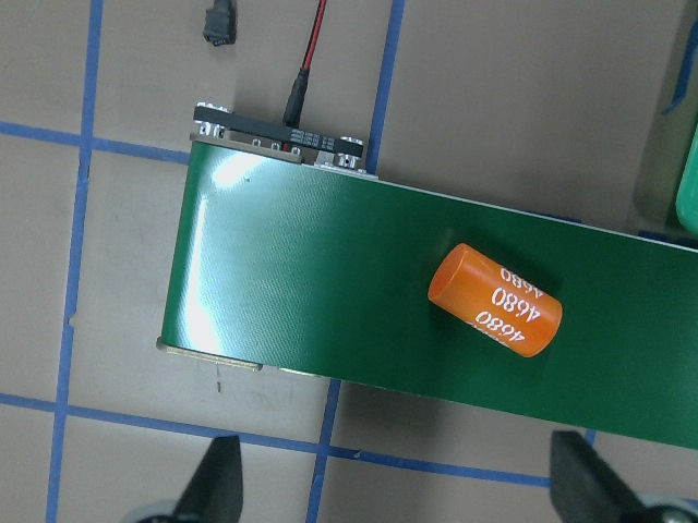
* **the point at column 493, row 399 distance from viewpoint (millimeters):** 380
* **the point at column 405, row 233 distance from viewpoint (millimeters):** 363
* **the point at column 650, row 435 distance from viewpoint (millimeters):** 386
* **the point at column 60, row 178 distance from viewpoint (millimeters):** 426
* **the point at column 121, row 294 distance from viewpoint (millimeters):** 441
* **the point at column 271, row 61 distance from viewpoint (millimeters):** 414
